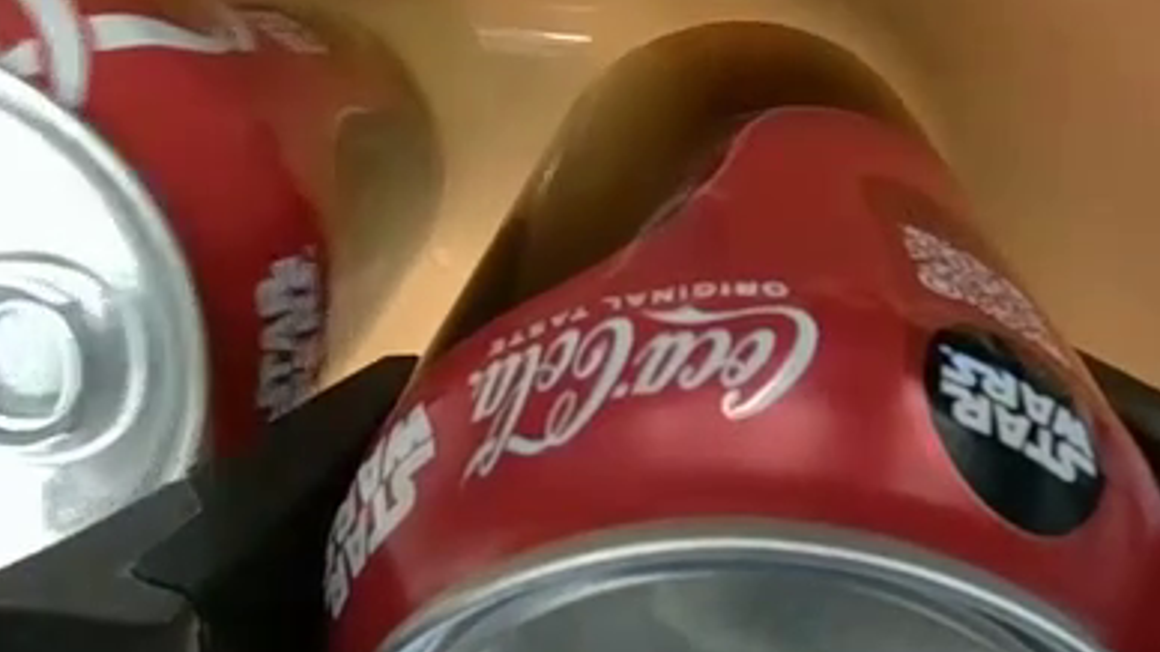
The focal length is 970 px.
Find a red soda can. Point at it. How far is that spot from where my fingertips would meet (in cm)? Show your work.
Where the fingertips would meet: at (699, 397), depth ≈ 10.9 cm
Red soda can: at (757, 453), depth ≈ 5.7 cm
Ahead = object depth - fingertip depth = 5.7 - 10.9 = -5.2 cm
Right of the fingertips ≈ -0.2 cm
Down from the fingertips ≈ -0.6 cm
Distance = √(ahead² + right² + down²) = √((-5.2)² + (-0.2)² + (-0.6)²) = 5.2 cm
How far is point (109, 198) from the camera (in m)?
0.079
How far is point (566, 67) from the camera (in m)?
0.177
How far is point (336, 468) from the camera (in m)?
0.080
